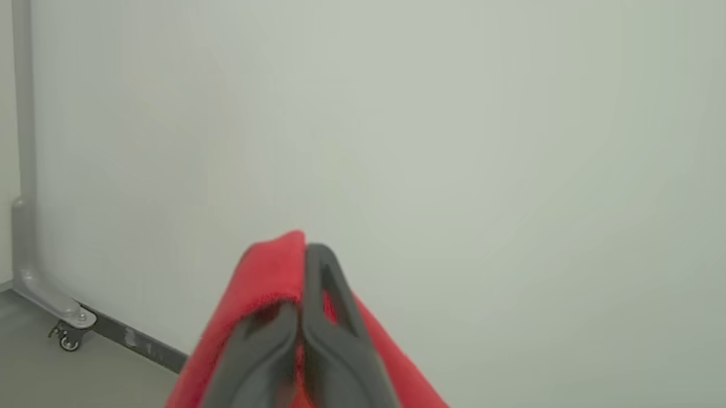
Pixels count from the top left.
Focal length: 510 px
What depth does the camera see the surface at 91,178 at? 0.802 m
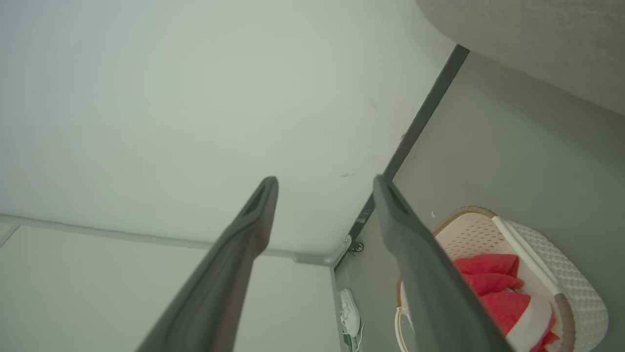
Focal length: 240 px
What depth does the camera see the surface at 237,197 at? 0.839 m
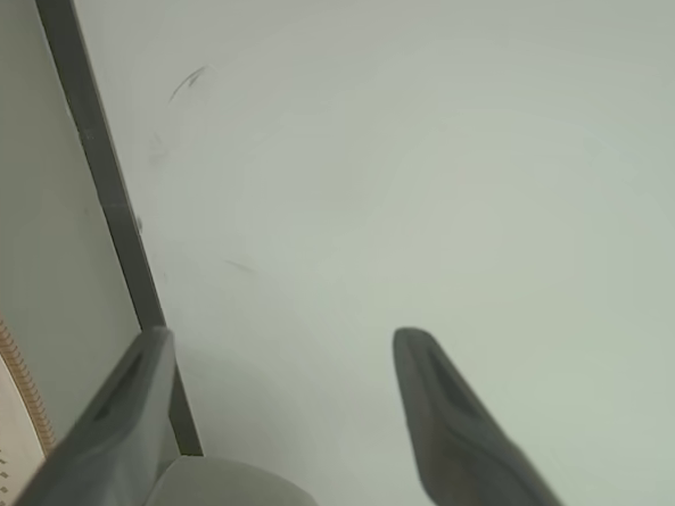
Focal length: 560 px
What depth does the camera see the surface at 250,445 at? 0.987 m
